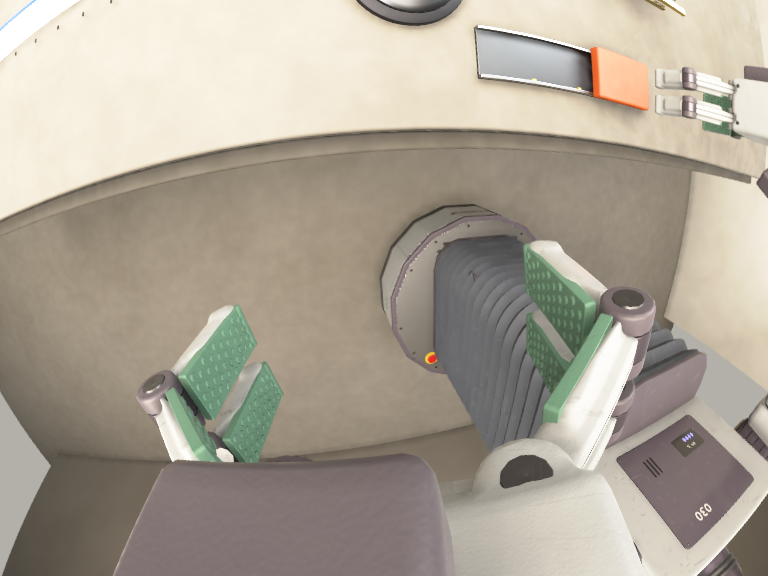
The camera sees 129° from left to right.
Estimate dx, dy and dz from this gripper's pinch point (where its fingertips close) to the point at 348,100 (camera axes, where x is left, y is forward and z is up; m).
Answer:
(0.041, 0.200, 0.222)

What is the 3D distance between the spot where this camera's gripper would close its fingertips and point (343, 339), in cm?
124.4

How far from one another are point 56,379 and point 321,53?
1981 mm

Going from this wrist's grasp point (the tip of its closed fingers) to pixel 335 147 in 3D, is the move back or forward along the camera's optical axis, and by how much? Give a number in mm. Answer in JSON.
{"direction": "forward", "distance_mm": 264}

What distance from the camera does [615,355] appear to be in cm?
6.3

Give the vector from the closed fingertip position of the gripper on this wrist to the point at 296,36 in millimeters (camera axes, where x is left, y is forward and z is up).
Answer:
(97, 158, 291)

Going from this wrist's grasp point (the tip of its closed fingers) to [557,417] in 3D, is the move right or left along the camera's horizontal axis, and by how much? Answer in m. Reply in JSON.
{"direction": "right", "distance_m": 0.030}

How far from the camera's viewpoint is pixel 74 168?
285mm

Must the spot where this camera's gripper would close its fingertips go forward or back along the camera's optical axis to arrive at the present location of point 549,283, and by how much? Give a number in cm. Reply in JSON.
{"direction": "back", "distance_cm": 3.6}

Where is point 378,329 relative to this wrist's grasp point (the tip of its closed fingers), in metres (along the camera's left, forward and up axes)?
(0.024, 1.231, -0.150)

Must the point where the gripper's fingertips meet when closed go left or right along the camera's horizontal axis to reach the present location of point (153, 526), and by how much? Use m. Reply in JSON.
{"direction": "left", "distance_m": 0.024}

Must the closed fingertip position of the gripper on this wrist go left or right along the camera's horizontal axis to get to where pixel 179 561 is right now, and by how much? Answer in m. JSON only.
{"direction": "left", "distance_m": 0.019}

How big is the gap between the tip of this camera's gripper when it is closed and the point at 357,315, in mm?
1196

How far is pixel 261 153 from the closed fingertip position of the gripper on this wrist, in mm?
345

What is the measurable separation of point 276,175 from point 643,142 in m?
1.027

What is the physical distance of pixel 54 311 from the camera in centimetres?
103.2

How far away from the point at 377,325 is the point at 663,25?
131.0 cm

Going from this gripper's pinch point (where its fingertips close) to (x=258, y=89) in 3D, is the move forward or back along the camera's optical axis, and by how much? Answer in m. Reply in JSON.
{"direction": "forward", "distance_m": 0.175}

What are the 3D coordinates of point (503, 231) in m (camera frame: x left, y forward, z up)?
(-0.373, 1.013, 0.176)

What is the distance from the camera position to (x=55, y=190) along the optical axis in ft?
0.940
